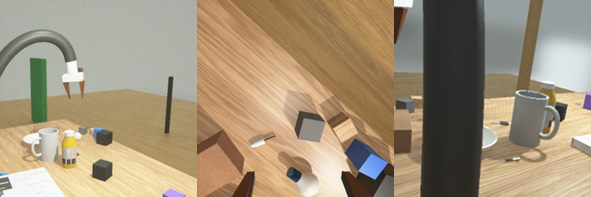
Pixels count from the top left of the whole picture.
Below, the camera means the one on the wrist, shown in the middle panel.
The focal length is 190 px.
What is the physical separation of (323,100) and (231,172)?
0.165m

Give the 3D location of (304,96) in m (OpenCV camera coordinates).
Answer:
(0.013, -0.003, 0.283)

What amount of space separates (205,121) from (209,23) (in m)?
0.134

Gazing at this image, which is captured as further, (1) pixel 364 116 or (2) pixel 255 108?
(1) pixel 364 116

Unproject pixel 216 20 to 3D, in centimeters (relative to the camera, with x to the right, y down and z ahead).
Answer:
(-10.0, -9.9, 23.8)

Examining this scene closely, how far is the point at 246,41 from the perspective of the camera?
251mm

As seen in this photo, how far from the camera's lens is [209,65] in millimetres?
250

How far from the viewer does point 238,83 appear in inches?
10.33

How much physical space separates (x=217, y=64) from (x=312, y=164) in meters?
0.213

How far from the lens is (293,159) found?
12.09 inches

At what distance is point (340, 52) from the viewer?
39.03 inches

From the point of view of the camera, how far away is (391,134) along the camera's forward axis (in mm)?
1168

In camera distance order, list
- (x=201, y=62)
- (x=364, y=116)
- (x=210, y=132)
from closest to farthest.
(x=201, y=62)
(x=210, y=132)
(x=364, y=116)

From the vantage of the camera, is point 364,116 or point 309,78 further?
point 364,116

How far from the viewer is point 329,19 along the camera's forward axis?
3.085 feet

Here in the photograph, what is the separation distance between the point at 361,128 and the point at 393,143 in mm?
1027

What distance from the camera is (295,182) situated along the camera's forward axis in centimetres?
29.1

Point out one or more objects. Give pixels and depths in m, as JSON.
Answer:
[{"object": "plug", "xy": [261, 141], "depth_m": 0.282}, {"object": "block", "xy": [365, 159], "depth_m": 0.274}, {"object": "bulb", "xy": [304, 181], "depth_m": 0.287}, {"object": "cube", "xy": [309, 126], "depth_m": 0.262}, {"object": "box", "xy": [199, 169], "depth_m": 0.240}]
